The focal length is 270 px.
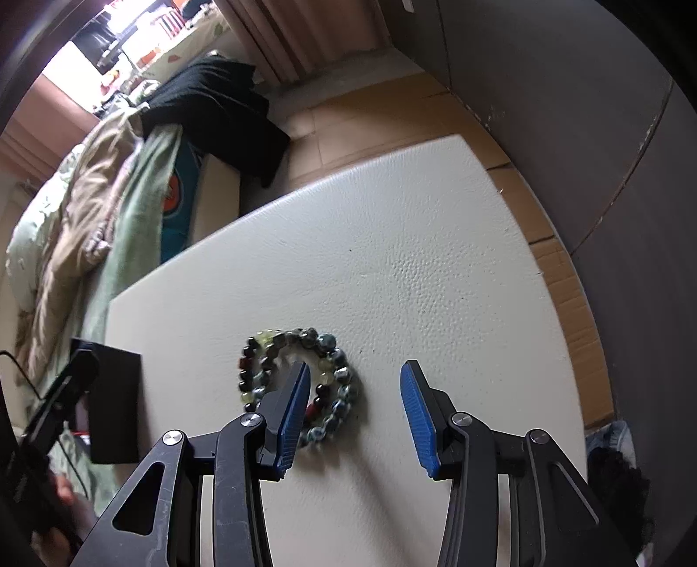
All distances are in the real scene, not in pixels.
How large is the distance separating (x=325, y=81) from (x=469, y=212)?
53.89 inches

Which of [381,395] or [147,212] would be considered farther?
[147,212]

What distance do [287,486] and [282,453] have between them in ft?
0.298

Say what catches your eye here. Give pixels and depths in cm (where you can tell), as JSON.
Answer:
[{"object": "white counter", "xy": [393, 271], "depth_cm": 14.5}, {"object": "cardboard-covered floor", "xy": [380, 116], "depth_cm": 84.3}, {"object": "bead bracelet", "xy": [344, 375]}]

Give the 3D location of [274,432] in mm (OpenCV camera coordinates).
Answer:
(-22, 43, 69)

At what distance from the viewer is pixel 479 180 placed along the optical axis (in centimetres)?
14.4

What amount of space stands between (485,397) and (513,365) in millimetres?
20

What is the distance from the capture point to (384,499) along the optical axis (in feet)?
0.339

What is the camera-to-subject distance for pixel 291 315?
0.516 ft

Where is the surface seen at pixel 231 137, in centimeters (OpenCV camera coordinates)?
(-35.7, -45.2, 68.8)

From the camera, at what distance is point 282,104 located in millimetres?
1115

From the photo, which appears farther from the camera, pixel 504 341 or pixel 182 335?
pixel 182 335

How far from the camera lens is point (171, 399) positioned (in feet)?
0.557

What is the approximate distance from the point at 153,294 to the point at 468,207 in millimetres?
279

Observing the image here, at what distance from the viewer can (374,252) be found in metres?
0.152

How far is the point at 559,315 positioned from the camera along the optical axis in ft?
1.485

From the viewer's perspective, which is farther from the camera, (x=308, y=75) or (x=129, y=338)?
(x=308, y=75)

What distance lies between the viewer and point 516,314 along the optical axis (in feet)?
0.371
